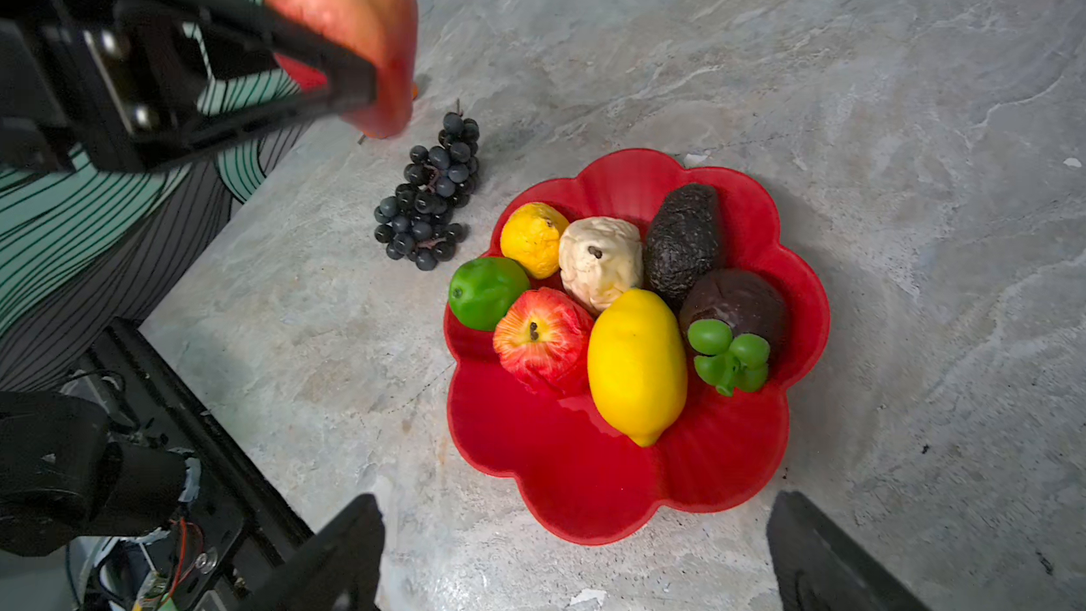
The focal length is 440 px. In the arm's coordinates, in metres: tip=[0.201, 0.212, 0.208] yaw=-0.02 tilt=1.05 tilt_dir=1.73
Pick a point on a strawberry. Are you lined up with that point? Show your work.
Strawberry: at (345, 2)
Spot straight below the gripper: (672, 549)
Gap right in the image ≈ -0.060 m
Gap up in the image ≈ 0.132 m
Image right, in the arm's axes = (cos(yaw), sin(yaw)) = (cos(-0.02), sin(-0.02)) = (1.000, -0.020)
Image up, in the arm's axes = (-sin(yaw), cos(yaw)) = (0.020, 1.000)
Move = gap right × image right + gap up × image up = -0.060 × (1.000, -0.020) + 0.132 × (0.020, 1.000) = (-0.057, 0.133) m
Goal = tip + move = (0.201, 0.212) + (-0.057, 0.133) = (0.144, 0.345) m
Length of the move = √((-0.057)² + 0.133²) = 0.145 m
Lined up (within 0.02 m)? 0.145 ≥ 0.02, so no
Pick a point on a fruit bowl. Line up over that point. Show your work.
Fruit bowl: at (573, 476)
Spot straight below the gripper: (672, 549)
Gap right in the image ≈ -0.054 m
Gap up in the image ≈ 0.036 m
Image right, in the arm's axes = (cos(yaw), sin(yaw)) = (cos(-0.02), sin(-0.02)) = (1.000, -0.020)
Image up, in the arm's axes = (-sin(yaw), cos(yaw)) = (0.020, 1.000)
Move = gap right × image right + gap up × image up = -0.054 × (1.000, -0.020) + 0.036 × (0.020, 1.000) = (-0.053, 0.037) m
Goal = tip + move = (0.201, 0.212) + (-0.053, 0.037) = (0.148, 0.249) m
Length of the move = √((-0.053)² + 0.037²) = 0.065 m
Lined up already (within 0.02 m)? 0.065 ≥ 0.02, so no
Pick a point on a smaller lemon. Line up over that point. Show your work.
Smaller lemon: at (532, 238)
Spot straight below the gripper: (672, 549)
Gap right in the image ≈ -0.074 m
Gap up in the image ≈ 0.183 m
Image right, in the arm's axes = (cos(yaw), sin(yaw)) = (cos(-0.02), sin(-0.02)) = (1.000, -0.020)
Image up, in the arm's axes = (-sin(yaw), cos(yaw)) = (0.020, 1.000)
Move = gap right × image right + gap up × image up = -0.074 × (1.000, -0.020) + 0.183 × (0.020, 1.000) = (-0.070, 0.184) m
Goal = tip + move = (0.201, 0.212) + (-0.070, 0.184) = (0.131, 0.396) m
Length of the move = √((-0.070)² + 0.184²) = 0.197 m
Lined up already (within 0.02 m)? 0.197 ≥ 0.02, so no
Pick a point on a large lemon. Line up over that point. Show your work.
Large lemon: at (637, 366)
Spot straight below the gripper: (672, 549)
Gap right in the image ≈ -0.004 m
Gap up in the image ≈ 0.086 m
Image right, in the arm's axes = (cos(yaw), sin(yaw)) = (cos(-0.02), sin(-0.02)) = (1.000, -0.020)
Image up, in the arm's axes = (-sin(yaw), cos(yaw)) = (0.020, 1.000)
Move = gap right × image right + gap up × image up = -0.004 × (1.000, -0.020) + 0.086 × (0.020, 1.000) = (-0.002, 0.086) m
Goal = tip + move = (0.201, 0.212) + (-0.002, 0.086) = (0.199, 0.298) m
Length of the move = √((-0.002)² + 0.086²) = 0.086 m
Lined up already (within 0.02 m)? 0.086 ≥ 0.02, so no
